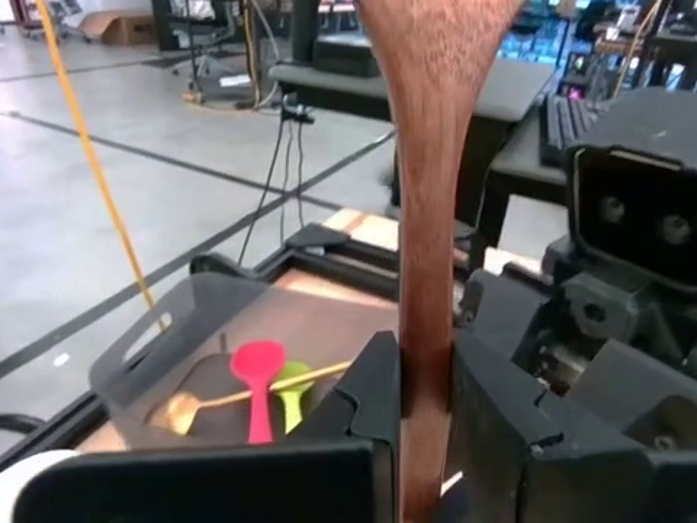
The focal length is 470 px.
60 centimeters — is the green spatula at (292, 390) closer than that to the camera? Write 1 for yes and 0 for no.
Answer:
1
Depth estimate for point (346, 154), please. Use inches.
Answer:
129 inches
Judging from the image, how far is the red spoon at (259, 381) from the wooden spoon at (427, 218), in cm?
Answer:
28 centimeters
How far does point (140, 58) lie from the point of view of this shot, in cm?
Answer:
539 centimeters
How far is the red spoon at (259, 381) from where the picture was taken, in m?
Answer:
0.35 meters
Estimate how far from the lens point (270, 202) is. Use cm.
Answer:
263 centimeters
